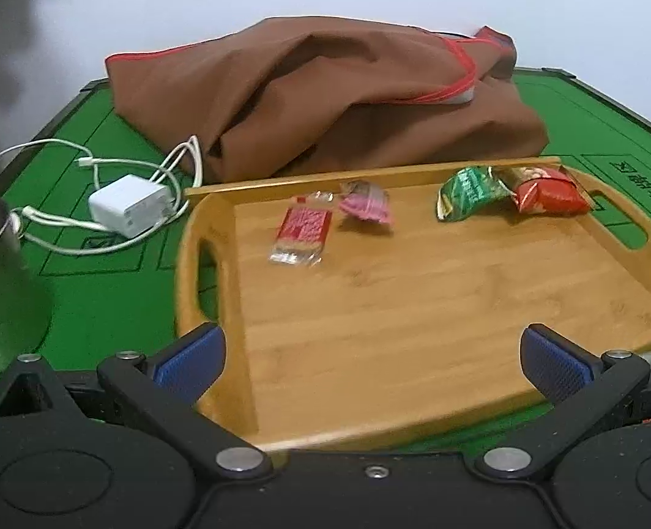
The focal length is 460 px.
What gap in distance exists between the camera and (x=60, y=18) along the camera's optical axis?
2.219ft

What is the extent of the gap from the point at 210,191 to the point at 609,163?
0.482 metres

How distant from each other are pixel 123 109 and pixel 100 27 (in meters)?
0.278

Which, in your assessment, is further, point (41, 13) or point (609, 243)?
point (41, 13)

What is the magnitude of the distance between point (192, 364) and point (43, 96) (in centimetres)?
92.0

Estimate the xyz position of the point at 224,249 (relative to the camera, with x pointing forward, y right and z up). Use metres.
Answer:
(0.333, -0.075, 0.010)

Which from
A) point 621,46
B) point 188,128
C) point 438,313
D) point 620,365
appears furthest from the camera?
point 621,46

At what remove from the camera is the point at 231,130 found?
15.47 inches

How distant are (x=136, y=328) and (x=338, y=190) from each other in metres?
0.212

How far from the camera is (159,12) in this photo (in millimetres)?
710

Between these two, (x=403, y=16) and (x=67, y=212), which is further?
(x=403, y=16)

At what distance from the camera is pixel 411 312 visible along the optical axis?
0.290 metres

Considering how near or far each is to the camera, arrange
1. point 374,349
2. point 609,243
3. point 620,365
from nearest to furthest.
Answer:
point 620,365 < point 374,349 < point 609,243

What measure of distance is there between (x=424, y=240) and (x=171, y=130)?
318 mm

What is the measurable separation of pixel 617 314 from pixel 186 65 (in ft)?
1.772

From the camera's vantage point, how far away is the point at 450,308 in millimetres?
292

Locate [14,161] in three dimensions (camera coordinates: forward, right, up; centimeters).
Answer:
(49.4, -42.0, 12.1)

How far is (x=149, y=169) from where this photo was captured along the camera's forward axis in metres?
0.479

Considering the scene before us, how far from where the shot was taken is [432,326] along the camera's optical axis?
0.281m

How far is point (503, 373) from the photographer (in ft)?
0.814

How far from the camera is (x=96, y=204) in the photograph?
370 mm

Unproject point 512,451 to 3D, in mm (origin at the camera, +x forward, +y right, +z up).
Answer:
(62, 28, -30)

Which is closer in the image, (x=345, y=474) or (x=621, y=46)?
(x=345, y=474)
